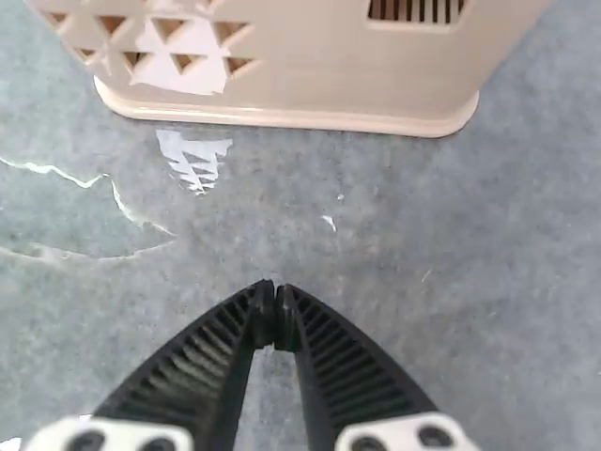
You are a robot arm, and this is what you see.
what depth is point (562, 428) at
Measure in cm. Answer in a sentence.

The distance from the camera to point (562, 428) is 14.2cm.

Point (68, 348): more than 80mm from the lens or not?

Yes

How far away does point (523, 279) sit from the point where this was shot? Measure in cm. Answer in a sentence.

The range from the camera to point (523, 279) is 15.4cm.

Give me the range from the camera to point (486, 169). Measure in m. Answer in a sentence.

The estimated depth of point (486, 169) from the camera is 0.164m.

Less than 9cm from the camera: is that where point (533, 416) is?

No

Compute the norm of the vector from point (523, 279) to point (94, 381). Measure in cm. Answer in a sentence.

The segment joining point (523, 279) and point (94, 381) has a length of 15.6cm.

